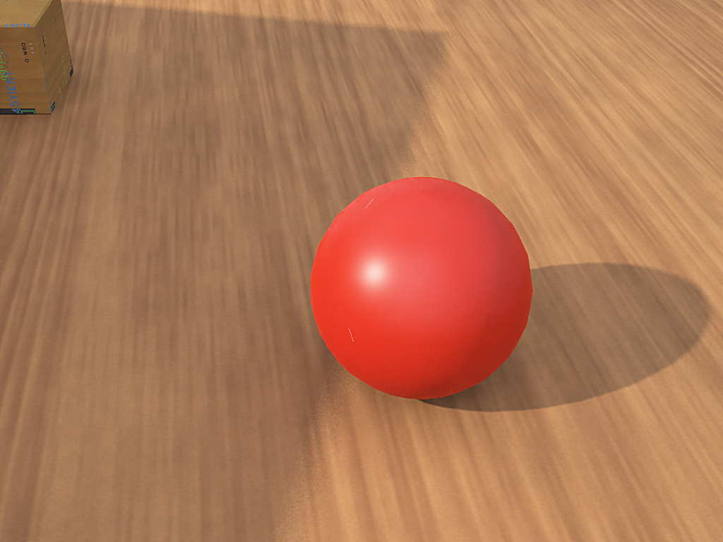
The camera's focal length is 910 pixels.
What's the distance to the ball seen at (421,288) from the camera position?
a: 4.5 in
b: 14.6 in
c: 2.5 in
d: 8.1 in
d: 8.1 in

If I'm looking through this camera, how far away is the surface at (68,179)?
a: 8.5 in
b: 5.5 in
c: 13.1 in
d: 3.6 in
c: 13.1 in

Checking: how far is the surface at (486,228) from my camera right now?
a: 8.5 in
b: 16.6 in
a: 8.5 in

